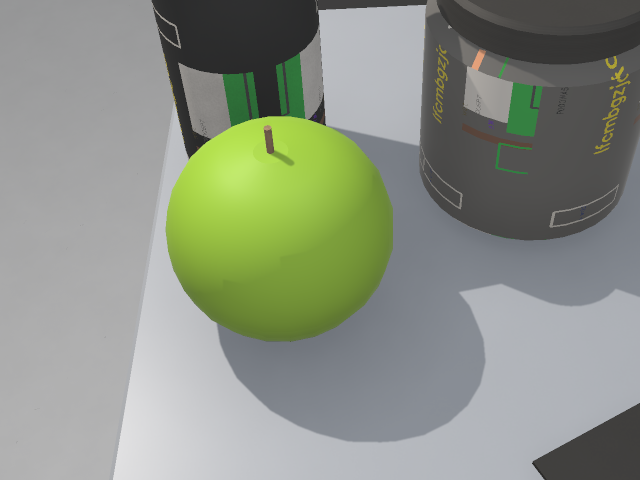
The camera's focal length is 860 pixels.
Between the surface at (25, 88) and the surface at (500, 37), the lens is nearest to the surface at (500, 37).
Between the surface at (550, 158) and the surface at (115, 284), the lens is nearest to the surface at (550, 158).
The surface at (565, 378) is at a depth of three hundred seven millimetres.
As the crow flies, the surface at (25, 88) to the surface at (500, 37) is one thousand five hundred eighty-eight millimetres.
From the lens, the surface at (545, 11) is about two hundred eighty-one millimetres away.
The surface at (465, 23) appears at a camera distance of two hundred ninety-one millimetres.
